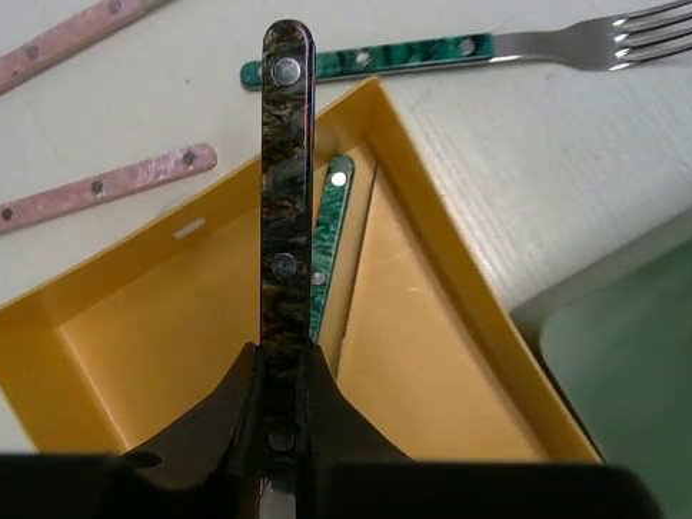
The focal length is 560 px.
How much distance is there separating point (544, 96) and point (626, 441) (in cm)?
16.1

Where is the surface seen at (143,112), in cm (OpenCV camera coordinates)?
(-9.9, -7.2, 27.1)

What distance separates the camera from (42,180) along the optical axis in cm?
26.9

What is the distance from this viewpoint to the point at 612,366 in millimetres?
256

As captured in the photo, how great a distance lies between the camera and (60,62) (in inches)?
10.79

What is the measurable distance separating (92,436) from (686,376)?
0.269 meters

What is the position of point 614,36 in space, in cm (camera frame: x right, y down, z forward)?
(12.2, -10.1, 26.8)

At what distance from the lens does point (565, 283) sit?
0.823 feet

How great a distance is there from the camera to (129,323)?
0.262 m

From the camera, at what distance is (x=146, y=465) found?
0.222 feet

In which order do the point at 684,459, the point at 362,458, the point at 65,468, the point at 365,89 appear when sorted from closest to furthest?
1. the point at 65,468
2. the point at 362,458
3. the point at 365,89
4. the point at 684,459

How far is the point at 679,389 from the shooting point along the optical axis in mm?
255

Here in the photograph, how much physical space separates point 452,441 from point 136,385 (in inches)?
5.96

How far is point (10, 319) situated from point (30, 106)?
0.119 metres

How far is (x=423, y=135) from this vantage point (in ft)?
0.878

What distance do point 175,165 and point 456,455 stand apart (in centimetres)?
18.8

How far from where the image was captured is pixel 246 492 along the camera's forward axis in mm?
81

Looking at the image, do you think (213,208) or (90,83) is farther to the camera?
(90,83)

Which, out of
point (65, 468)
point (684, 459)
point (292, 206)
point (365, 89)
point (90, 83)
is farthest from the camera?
point (90, 83)

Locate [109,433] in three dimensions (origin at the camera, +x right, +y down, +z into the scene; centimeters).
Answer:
(-11.3, 8.3, 25.4)

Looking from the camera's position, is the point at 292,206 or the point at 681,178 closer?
the point at 292,206

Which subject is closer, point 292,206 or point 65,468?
point 65,468

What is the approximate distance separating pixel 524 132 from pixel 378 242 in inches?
3.31
